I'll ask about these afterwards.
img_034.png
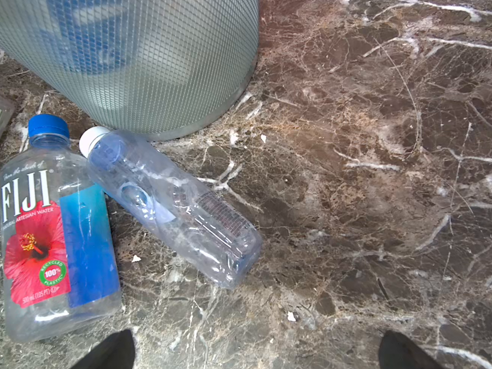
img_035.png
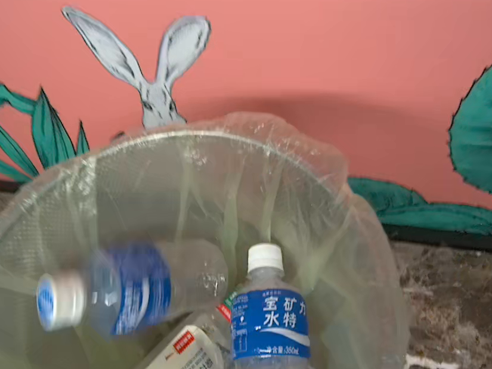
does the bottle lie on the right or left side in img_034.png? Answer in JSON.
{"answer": "left"}

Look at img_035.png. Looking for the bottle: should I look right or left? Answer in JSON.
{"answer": "left"}

